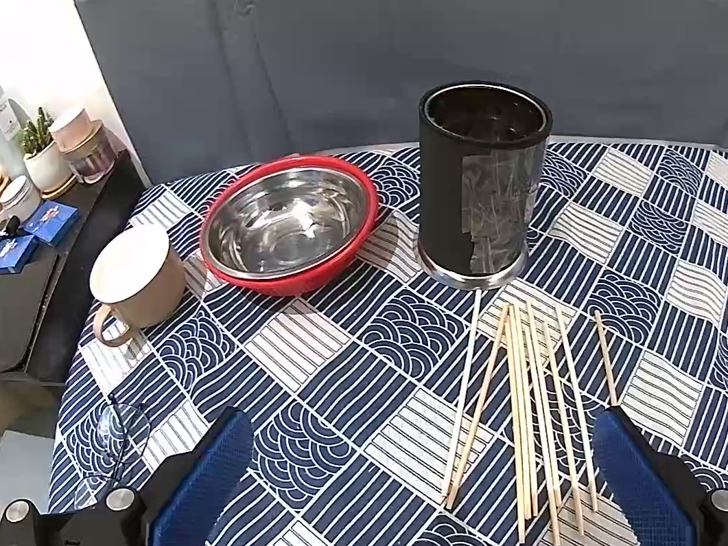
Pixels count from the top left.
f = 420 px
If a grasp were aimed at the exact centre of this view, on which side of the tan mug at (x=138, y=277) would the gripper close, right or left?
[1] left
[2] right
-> 2
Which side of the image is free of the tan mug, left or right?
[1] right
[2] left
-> 1
